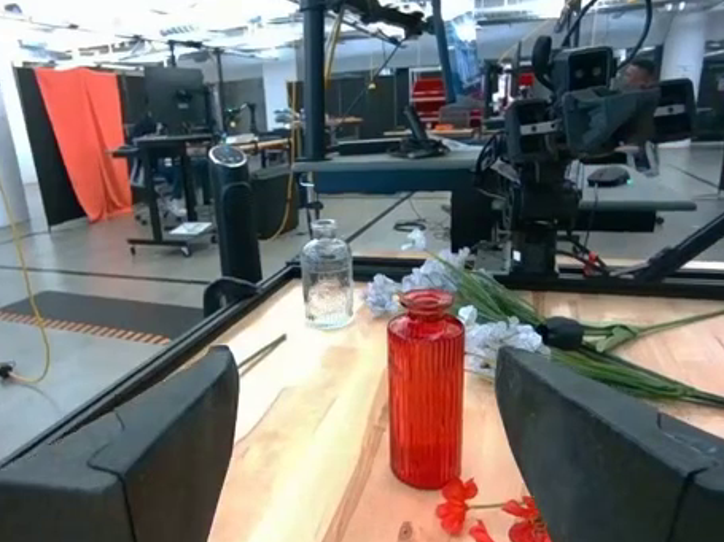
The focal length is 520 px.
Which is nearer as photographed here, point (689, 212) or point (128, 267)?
point (689, 212)

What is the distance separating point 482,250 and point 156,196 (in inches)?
156.47

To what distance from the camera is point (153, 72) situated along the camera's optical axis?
3.844 metres

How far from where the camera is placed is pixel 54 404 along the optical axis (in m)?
2.035

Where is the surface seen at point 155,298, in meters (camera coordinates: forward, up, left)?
(3.221, -0.174, 1.333)

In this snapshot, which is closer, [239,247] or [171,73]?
[239,247]

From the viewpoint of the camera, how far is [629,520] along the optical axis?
0.230 feet

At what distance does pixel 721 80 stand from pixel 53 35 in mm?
6659

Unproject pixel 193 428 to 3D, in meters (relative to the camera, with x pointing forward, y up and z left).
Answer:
(0.076, -0.024, 0.026)

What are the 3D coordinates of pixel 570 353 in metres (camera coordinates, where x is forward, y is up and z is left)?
(0.525, -0.082, -0.205)

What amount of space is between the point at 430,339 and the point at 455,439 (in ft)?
0.253

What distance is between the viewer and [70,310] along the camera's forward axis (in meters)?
3.041

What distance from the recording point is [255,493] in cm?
35.3

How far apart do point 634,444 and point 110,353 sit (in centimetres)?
274.9

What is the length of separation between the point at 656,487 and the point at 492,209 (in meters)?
1.015

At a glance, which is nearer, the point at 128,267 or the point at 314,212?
the point at 314,212

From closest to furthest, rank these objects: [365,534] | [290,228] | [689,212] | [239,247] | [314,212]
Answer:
1. [365,534]
2. [689,212]
3. [314,212]
4. [239,247]
5. [290,228]

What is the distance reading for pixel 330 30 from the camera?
44.63 inches

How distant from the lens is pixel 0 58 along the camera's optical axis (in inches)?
195.25

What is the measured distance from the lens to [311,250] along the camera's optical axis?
61.4cm

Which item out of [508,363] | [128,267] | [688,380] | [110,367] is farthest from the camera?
[128,267]

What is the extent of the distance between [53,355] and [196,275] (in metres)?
1.267

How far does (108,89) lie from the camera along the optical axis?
207.44 inches
